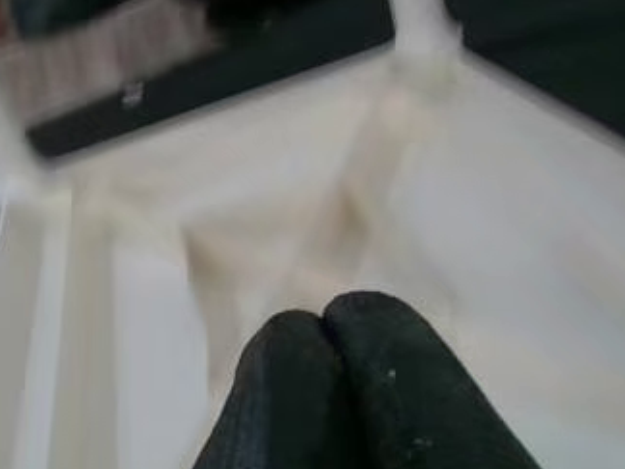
Question: How far do you reckon the point at (510, 454) is from the point at (458, 458), in centimeters? Leave out the unit.
Answer: 0.5

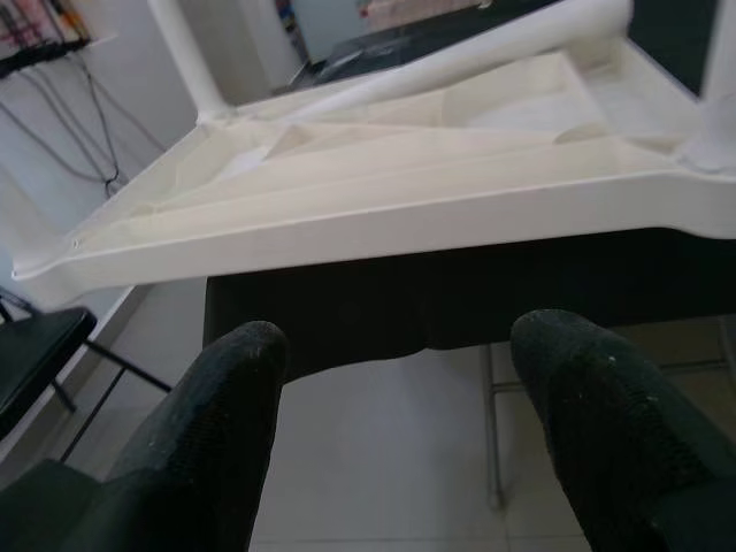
Question: How far do you reckon the point at (561, 446) is from the point at (589, 331), in centimeters? Leave out the unit.
Answer: 2.1

